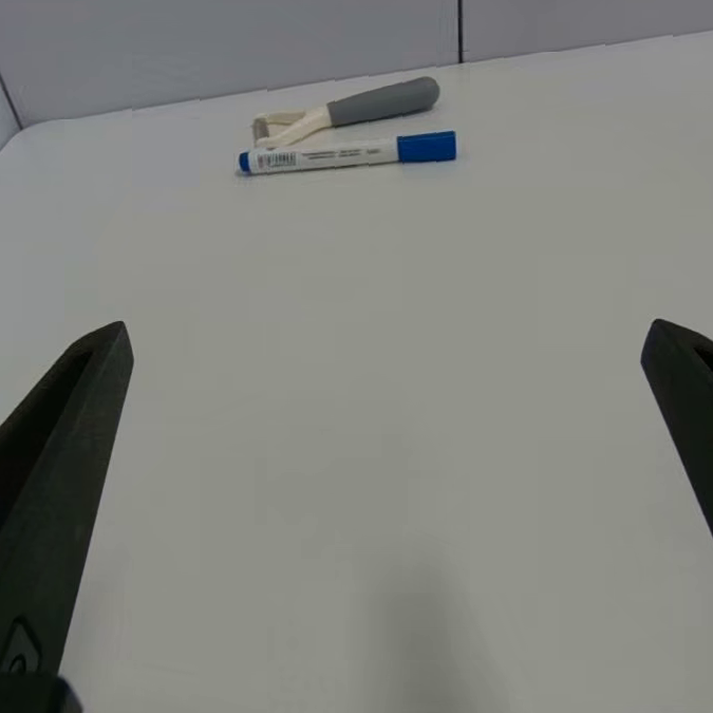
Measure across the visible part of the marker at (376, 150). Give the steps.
Actual span ≈ 14.6 cm
Opposite edges: (238, 161), (455, 145)
Span in the image = √((455 - 238)² + (161 - 145)²) = 218 px
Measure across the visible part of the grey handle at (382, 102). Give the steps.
Actual span ≈ 8.5 cm
Opposite edges: (329, 116), (439, 89)
Span in the image = √((439 - 329)² + (116 - 89)²) = 113 px
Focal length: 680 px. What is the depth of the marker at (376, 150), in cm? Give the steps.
Distance from the camera = focal length × actual span / span in the image = 680 × 14.6 / 218 = 45.5 cm
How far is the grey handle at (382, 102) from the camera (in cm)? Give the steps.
Distance from the camera = focal length × actual span / span in the image = 680 × 8.5 / 113 = 51.2 cm
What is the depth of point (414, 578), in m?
0.217
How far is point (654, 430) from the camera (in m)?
0.251
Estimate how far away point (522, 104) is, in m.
0.511
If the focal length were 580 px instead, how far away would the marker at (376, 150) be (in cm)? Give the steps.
Distance from the camera = focal length × actual span / span in the image = 580 × 14.6 / 218 = 38.8 cm
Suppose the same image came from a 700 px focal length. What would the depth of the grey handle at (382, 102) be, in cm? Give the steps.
Distance from the camera = focal length × actual span / span in the image = 700 × 8.5 / 113 = 52.7 cm
